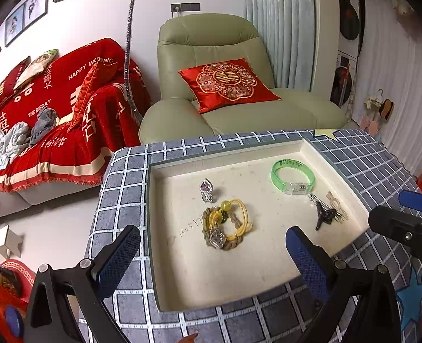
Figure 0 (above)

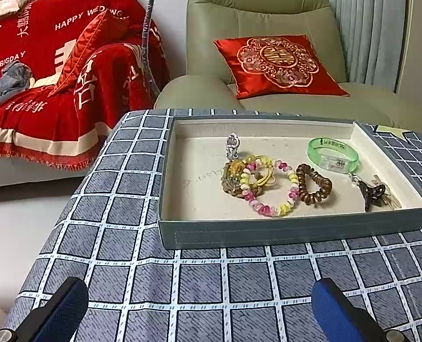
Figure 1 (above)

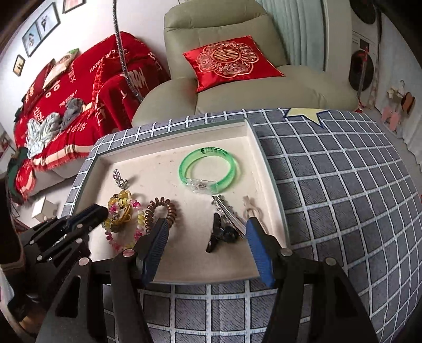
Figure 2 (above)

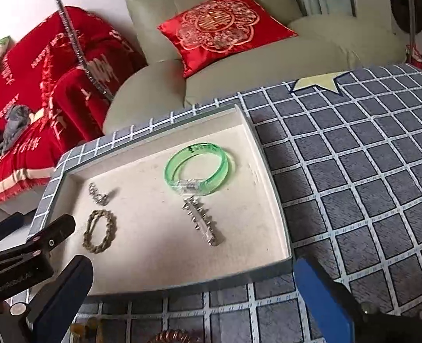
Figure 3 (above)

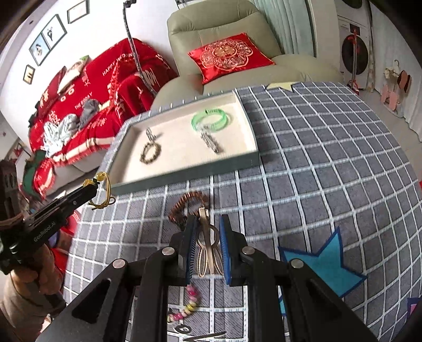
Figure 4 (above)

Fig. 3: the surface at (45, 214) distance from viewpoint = 13.1 inches
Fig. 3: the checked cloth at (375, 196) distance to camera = 7.6 inches
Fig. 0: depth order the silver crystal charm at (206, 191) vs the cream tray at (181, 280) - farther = the silver crystal charm
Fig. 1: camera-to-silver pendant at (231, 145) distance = 13.1 inches
